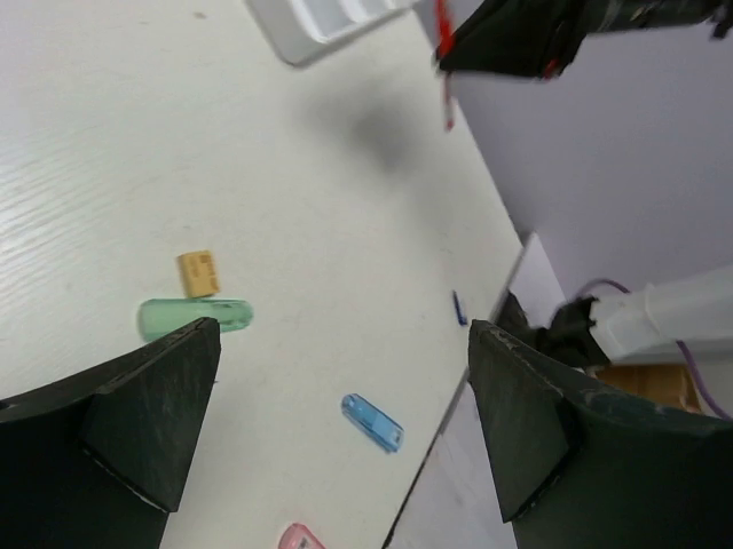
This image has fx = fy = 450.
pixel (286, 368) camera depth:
38.0 centimeters
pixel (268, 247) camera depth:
38.8 centimeters
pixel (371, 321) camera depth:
46.9 centimeters
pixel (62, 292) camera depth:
26.8 centimeters
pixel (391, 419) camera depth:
45.0 centimeters
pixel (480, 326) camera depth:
13.6 centimeters
